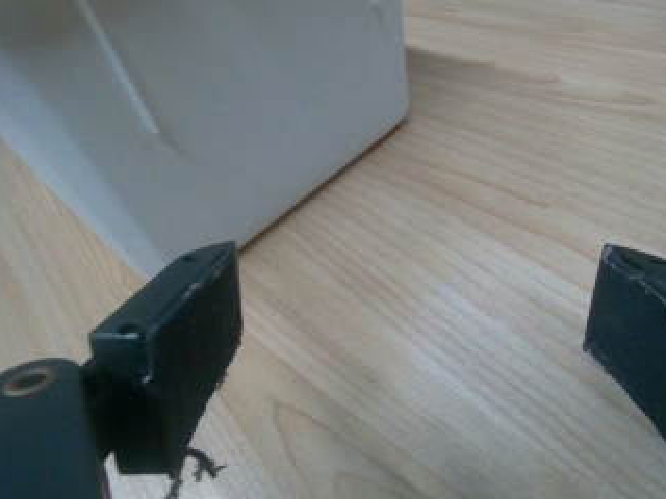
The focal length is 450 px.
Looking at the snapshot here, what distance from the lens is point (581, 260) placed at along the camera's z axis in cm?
15.6

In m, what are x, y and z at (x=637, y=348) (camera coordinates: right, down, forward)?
(0.056, 0.018, 0.078)

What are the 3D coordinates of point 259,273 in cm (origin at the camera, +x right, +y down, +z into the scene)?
(-3.0, 1.0, 18.8)

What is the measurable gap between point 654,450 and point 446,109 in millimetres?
186

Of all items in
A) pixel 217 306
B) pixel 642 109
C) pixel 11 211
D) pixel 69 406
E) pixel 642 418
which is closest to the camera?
pixel 69 406

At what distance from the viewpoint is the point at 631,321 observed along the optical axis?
79mm

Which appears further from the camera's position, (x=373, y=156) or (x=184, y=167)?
(x=373, y=156)

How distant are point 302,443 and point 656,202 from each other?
0.521ft

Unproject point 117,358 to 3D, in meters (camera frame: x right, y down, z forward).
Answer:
(-0.030, 0.015, 0.067)

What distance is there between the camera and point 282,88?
0.17m

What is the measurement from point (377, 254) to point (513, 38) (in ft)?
0.66

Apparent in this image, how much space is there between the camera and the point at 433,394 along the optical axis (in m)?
0.14

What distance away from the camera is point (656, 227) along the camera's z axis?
0.16 m

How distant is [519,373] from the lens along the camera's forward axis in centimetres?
13.4

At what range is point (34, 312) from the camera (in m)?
0.20

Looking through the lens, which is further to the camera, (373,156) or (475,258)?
(373,156)

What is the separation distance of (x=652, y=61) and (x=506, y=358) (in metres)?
0.21

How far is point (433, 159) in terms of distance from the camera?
8.46 inches

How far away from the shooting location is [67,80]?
12.7 cm

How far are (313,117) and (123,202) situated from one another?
3.18 inches

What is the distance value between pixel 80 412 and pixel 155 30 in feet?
0.38

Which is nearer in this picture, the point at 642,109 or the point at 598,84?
the point at 642,109

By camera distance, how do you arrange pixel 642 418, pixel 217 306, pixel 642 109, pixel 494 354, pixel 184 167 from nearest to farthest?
pixel 217 306 < pixel 642 418 < pixel 494 354 < pixel 184 167 < pixel 642 109
